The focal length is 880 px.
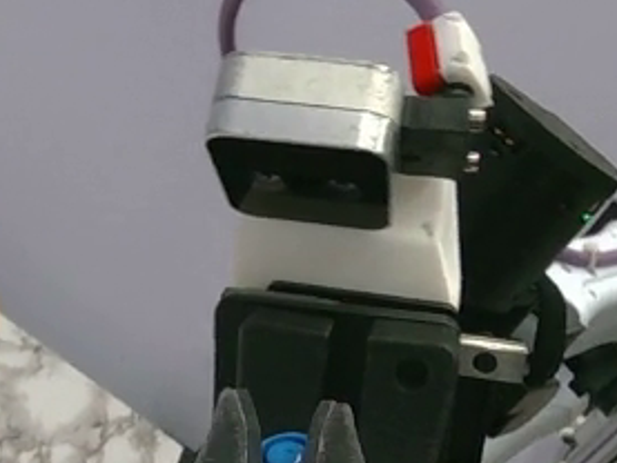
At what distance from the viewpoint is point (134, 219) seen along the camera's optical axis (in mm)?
826

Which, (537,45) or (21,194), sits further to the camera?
(21,194)

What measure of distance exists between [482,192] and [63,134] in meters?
0.604

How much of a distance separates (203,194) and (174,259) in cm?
6.9

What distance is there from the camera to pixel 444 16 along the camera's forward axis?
21.1 cm

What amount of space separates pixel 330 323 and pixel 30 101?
660 millimetres

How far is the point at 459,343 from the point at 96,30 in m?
0.650

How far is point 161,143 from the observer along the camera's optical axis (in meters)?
0.807

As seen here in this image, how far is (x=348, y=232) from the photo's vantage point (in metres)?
0.217

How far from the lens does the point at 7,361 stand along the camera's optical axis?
0.745 m

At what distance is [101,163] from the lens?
81.4 centimetres

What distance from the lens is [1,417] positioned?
677 mm

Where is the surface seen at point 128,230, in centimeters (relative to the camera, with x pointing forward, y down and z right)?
(82.8, 0.0, -16.9)

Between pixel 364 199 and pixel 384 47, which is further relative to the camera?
pixel 384 47

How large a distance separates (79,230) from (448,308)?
26.00 inches

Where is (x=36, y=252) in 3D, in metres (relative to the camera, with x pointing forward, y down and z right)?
(0.837, 0.021, -0.258)

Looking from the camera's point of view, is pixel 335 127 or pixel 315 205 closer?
pixel 335 127

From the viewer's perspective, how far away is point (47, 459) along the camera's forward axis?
0.674m

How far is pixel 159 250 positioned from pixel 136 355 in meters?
0.111

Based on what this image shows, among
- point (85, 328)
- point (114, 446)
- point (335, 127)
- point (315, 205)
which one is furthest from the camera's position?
point (85, 328)

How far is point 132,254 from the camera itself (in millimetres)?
835

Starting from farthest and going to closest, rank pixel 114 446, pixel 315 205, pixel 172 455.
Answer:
pixel 172 455
pixel 114 446
pixel 315 205

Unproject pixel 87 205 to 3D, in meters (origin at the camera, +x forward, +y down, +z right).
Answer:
(0.824, -0.023, -0.205)
